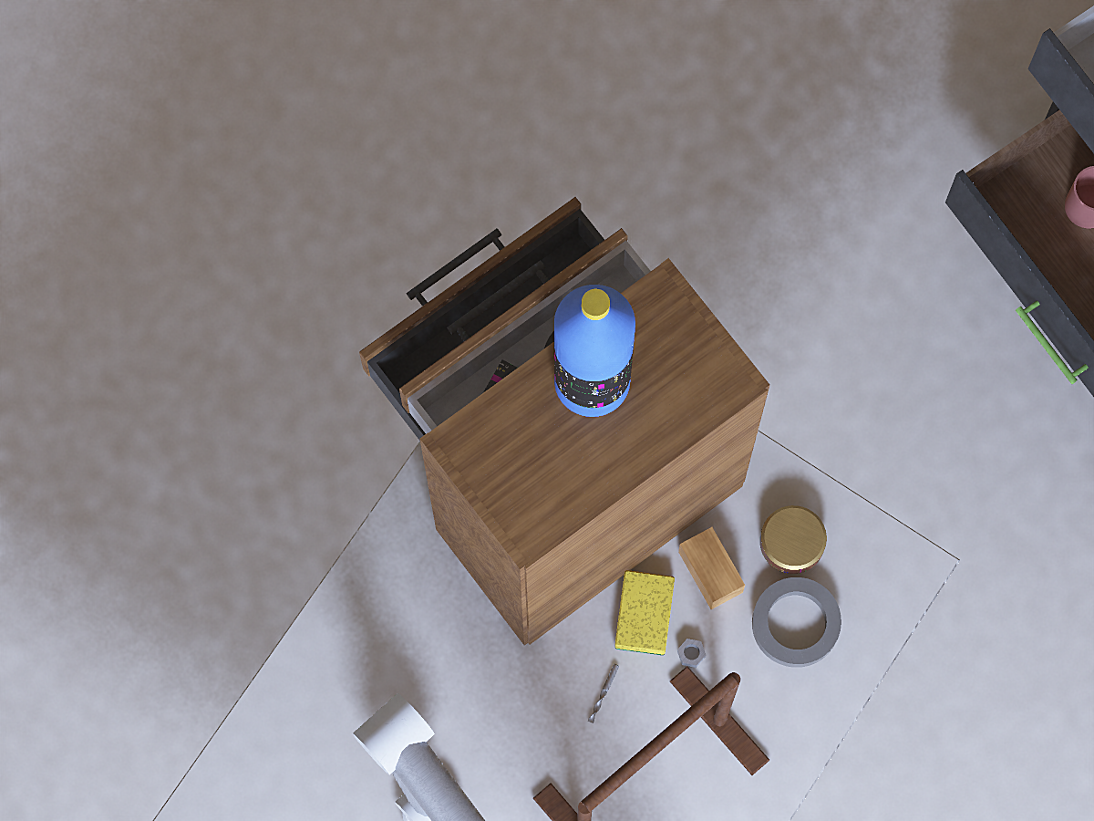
Which one is more in the foreground, the bottle located at [593, 349] or the can located at [793, 539]? Answer in JSON.
Answer: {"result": "bottle"}
how about the sponge located at [645, 612], is it farther than 5.9 ft from the camera
Answer in JSON.
Answer: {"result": true}
Compute the depth of the spot at pixel [824, 647] in camera coordinates. I need it in feet. Answer in JSON.
Answer: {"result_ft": 13}
Need depth of the spot at pixel [514, 753] from the camera. I need it in feet. Answer in JSON.
Answer: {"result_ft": 13}
What's the z-distance of the spot at pixel [411, 437] from the camera? I need it in feet. Answer in JSON.
Answer: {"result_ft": 16}
Could you check which is nearer to the camera, the spot at pixel [616, 202] or the spot at pixel [642, 618]? Answer in JSON.
Answer: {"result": "spot at pixel [642, 618]"}
